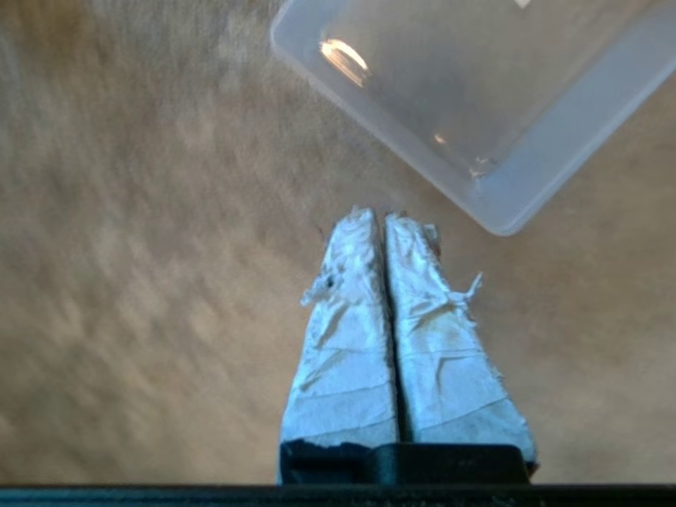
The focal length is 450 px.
### Quick one: depth of the spot at pixel (606,70)?
(a) 67 mm
(b) 138 mm
(c) 285 mm
c

### From the camera, how far is the spot at pixel (111,68)?
(a) 109 mm
(b) 62 mm
(c) 190 mm
(d) 334 mm
d

### What's the camera depth reading for the spot at pixel (89,58)?
(a) 333 mm
(b) 710 mm
a

### Determine whether the spot at pixel (189,53) is located at a distance greater than 260 mm from the camera.
(a) No
(b) Yes
b

### Tell me how far into the scene the spot at pixel (60,315) sits, measured from the camera.
(a) 661 mm
(b) 251 mm
(c) 407 mm
(d) 155 mm
c

### Tell me the distance between the camera and the spot at pixel (276,170).
(a) 346 mm
(b) 117 mm
(c) 201 mm
(d) 68 mm
a

### Find the depth of the spot at pixel (165,220).
(a) 368 mm
(b) 795 mm
a

